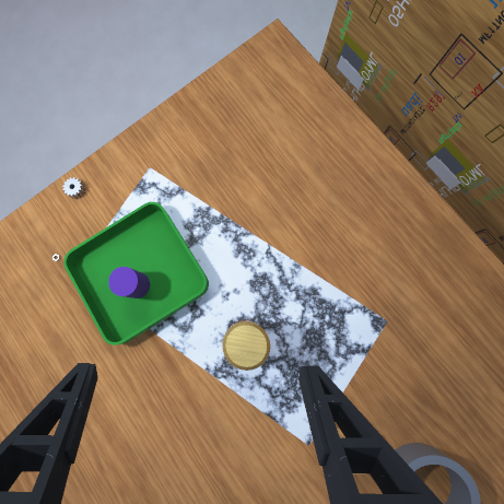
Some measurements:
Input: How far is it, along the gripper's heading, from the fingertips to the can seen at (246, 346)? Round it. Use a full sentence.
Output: The along-axis distance from the fingertips to the can seen at (246, 346) works out to 21 cm.
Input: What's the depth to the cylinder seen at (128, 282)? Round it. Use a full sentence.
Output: The photo places the cylinder seen at (128, 282) at a depth of 52 cm.
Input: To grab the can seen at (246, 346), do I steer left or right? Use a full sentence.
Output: To bring the tool in line with the can seen at (246, 346), nudge it right.
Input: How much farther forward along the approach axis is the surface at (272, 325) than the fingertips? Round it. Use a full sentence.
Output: The approach-axis offset between the TCP and the surface at (272, 325) is 32 cm.
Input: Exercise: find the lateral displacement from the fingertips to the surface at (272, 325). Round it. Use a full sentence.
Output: The lateral offset of the surface at (272, 325) from the gripper fingertips is 10 cm right.
